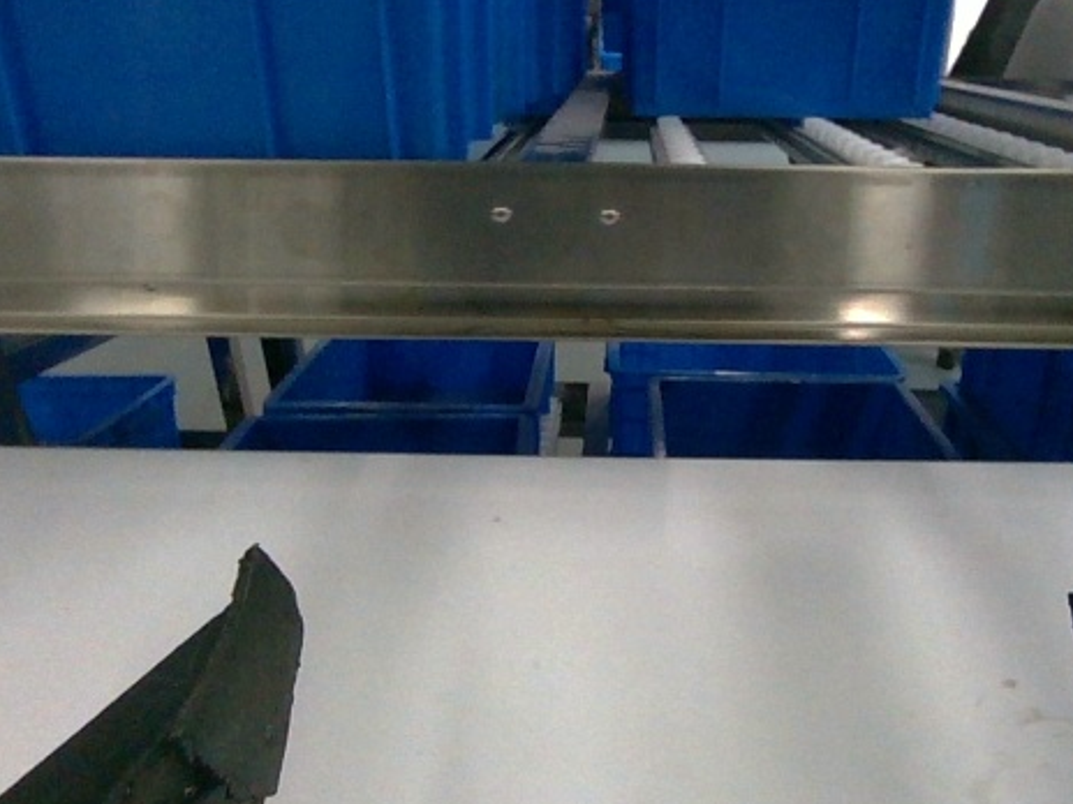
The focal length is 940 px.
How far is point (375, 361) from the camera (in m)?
1.545
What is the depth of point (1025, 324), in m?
0.539
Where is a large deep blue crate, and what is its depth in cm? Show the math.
Pixel: (745, 28)
Endpoints: (627, 27), (949, 27)
Size in pixels = 949 - 627 = 322 px
True size ≈ 31.6 cm
Distance from the camera = focal length · true size / size in pixels = 940 · 31.6 / 322 = 92.2 cm
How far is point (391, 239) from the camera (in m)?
0.501
